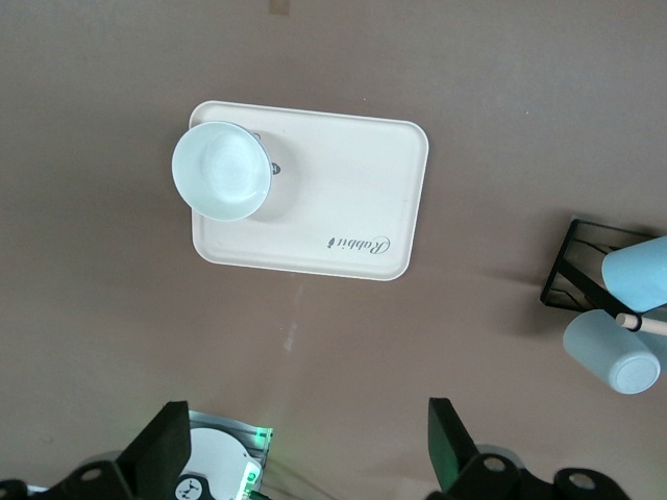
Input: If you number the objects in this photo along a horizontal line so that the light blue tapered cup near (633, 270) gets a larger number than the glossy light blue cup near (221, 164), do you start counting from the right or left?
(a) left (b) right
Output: (a)
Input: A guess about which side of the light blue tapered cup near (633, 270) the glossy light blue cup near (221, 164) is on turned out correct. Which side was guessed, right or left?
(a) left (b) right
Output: (a)
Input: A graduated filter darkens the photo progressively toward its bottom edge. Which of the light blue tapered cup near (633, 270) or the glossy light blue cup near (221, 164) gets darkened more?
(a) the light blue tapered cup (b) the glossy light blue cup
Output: (a)
